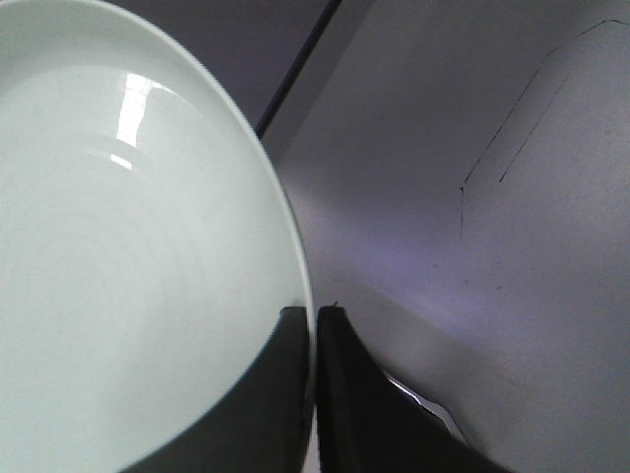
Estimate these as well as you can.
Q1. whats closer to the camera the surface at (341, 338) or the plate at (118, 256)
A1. surface at (341, 338)

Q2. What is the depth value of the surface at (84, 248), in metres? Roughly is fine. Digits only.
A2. 0.15

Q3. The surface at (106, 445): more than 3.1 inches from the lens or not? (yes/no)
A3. yes

